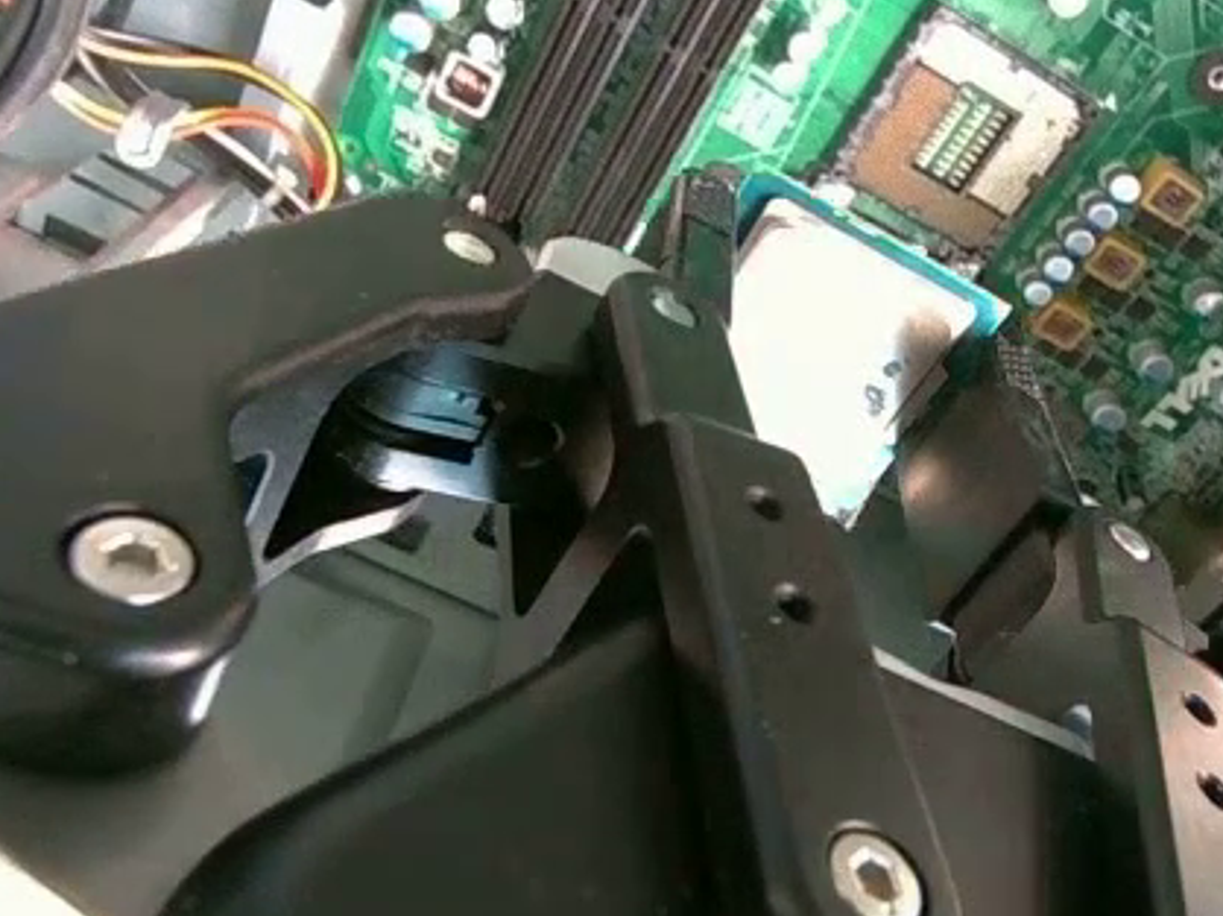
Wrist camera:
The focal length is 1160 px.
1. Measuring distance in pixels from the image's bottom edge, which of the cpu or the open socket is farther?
The open socket
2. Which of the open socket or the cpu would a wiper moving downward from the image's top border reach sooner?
The open socket
